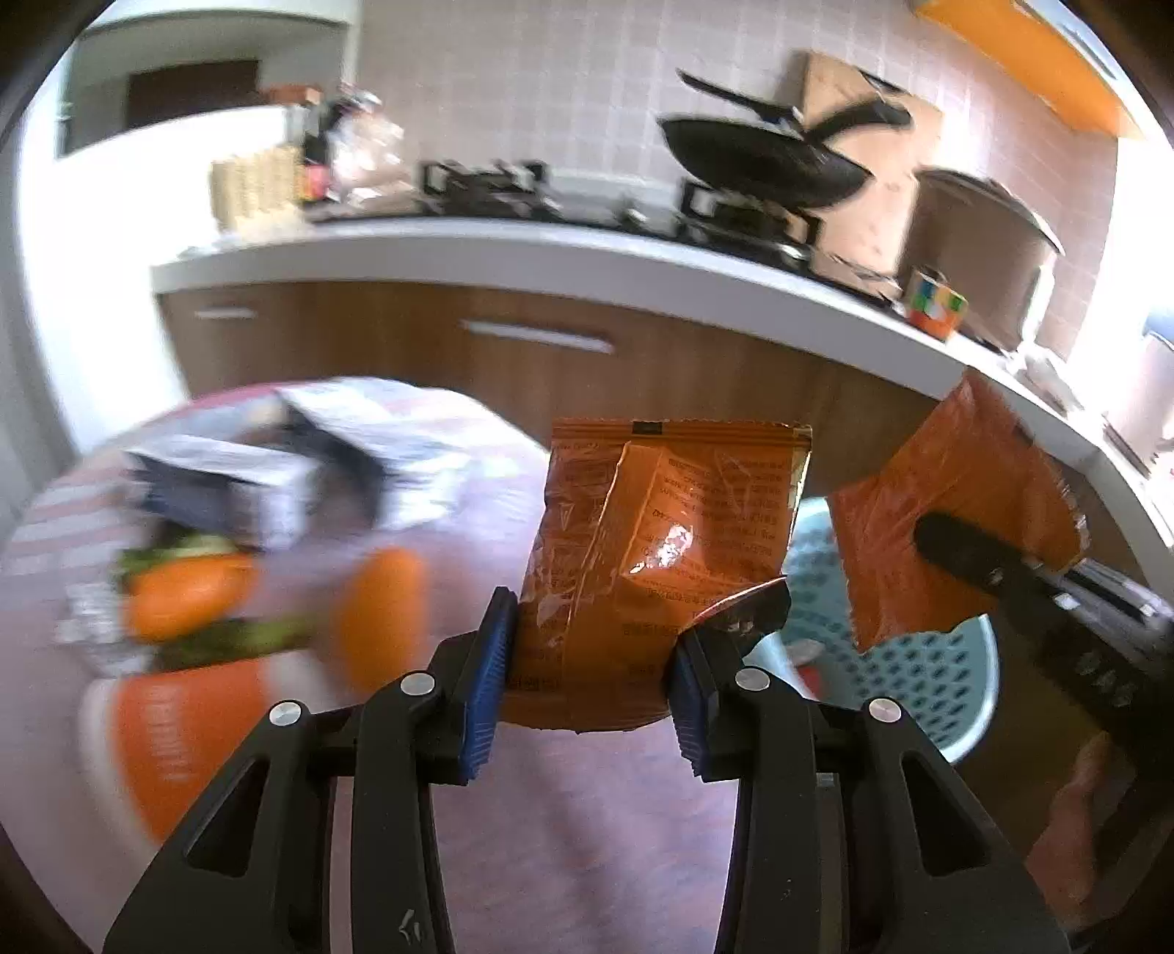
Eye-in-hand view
Checking the tabletop located at (572, 828) against the smooth white counter located at (513, 249), the farther from the camera turns out to be the smooth white counter.
Between the cabinets located at (660, 367) and the orange snack packet located at (646, 558), the more distant from the lens is the cabinets.
Side to side, the width of the orange snack packet located at (646, 558) is about 54 mm.
The distance from the smooth white counter located at (513, 249) to the tabletop located at (572, 828) is 411 mm.
